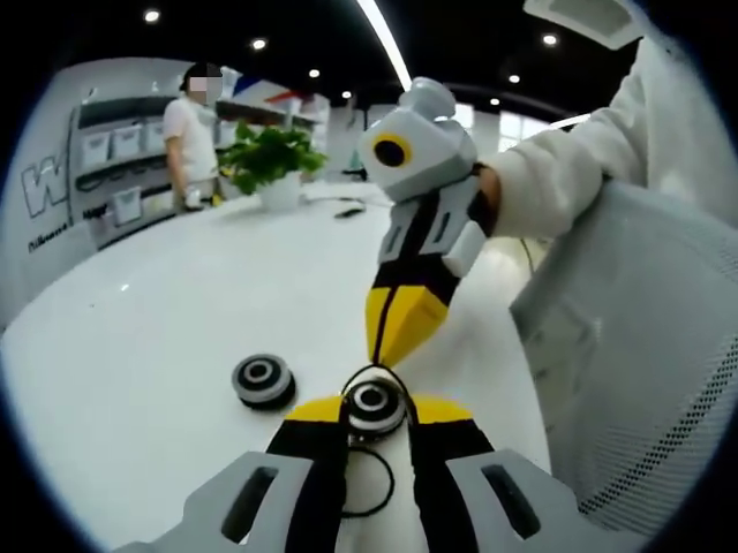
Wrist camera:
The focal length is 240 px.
Prompt: What depth would a depth sensor at the camera report for the wheel at (375, 401), in millimeters?
Response: about 132 millimeters

Prompt: Judging by depth only, is the plant at (271, 156) nearer to the viewer than the person at (194, 131)?
Response: yes

Prompt: Between the person at (194, 131) and the spot at (349, 226), what's the distance, in millimeters?
Response: about 1134 millimeters

Prompt: Measure how much further back the spot at (516, 133) is relative to the spot at (299, 285). Use millimeters.
Response: about 3332 millimeters

Prompt: Of the spot at (505, 217) and the spot at (349, 226), which one is farther from the camera?
Response: the spot at (349, 226)

Prompt: Give the depth of the spot at (220, 346) relative to the camera. Use millimeters.
Response: about 184 millimeters

